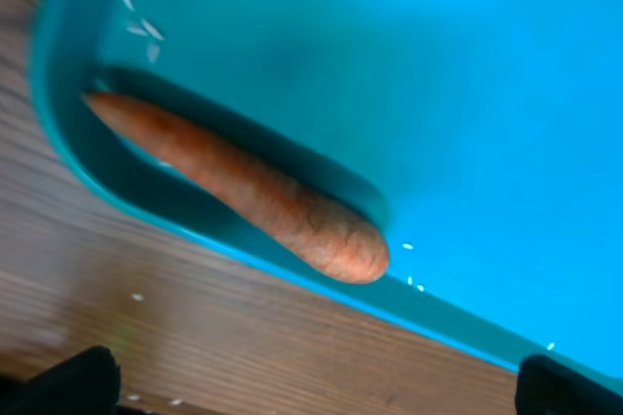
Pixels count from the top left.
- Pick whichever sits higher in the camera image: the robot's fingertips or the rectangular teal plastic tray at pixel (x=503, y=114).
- In the camera image, the rectangular teal plastic tray at pixel (x=503, y=114) appears higher than the robot's fingertips.
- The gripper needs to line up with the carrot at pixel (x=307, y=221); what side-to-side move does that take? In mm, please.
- To line the gripper up with the carrot, it needs to move 4 millimetres to the left.
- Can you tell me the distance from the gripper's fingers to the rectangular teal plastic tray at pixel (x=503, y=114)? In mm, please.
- The rectangular teal plastic tray lies roughly 125 millimetres from the fingertips.
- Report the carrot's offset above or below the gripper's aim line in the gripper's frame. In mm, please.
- In the gripper's own frame, the carrot's up/down displacement from the approach line is 2 millimetres up.
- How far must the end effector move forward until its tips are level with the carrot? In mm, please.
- The axial distance from the jaws to the carrot is 73 millimetres.
